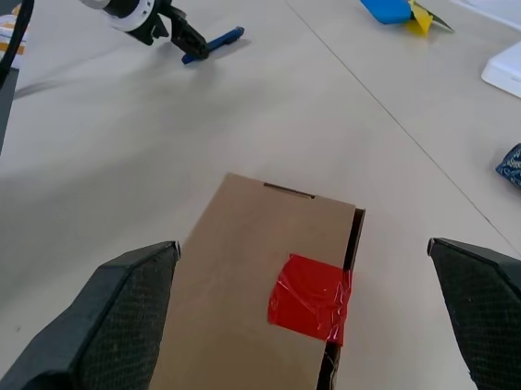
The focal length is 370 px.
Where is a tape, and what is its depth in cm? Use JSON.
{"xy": [310, 298], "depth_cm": 18.4}
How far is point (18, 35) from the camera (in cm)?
34.8
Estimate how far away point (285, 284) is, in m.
0.189
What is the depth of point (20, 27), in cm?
34.5
